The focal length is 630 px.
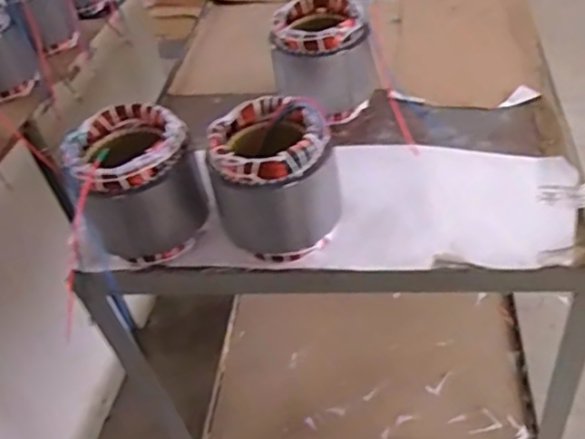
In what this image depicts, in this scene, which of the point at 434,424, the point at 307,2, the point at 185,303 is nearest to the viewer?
the point at 307,2

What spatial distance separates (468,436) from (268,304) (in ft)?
1.886

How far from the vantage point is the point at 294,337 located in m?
1.551

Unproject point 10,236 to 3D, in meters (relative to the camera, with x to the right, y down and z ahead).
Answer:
(-0.539, 0.031, 1.265)

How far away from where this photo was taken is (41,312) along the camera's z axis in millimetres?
1362

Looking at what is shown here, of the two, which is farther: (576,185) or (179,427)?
(179,427)

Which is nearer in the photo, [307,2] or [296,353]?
[307,2]

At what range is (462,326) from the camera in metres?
1.484

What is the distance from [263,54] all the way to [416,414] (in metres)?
0.822

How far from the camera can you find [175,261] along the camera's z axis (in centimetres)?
86.3

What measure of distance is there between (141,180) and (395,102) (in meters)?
0.455

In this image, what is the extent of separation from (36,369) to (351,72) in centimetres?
91.6

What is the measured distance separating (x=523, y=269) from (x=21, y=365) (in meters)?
1.057

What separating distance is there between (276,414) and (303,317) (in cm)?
25.1

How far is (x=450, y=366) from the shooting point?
4.659 ft

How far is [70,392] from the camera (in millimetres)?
1419

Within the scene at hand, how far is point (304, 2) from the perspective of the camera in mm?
1032

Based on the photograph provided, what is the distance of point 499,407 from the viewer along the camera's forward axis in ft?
4.351

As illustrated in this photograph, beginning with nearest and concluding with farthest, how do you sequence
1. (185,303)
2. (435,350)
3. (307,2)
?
(307,2) → (435,350) → (185,303)

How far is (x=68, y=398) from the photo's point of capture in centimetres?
141.6

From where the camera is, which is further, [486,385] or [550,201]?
[486,385]

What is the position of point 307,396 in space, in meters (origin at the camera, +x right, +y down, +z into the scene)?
(0.035, 0.401, 1.454)

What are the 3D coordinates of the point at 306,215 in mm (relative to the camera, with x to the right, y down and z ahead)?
(17, -5, 765)
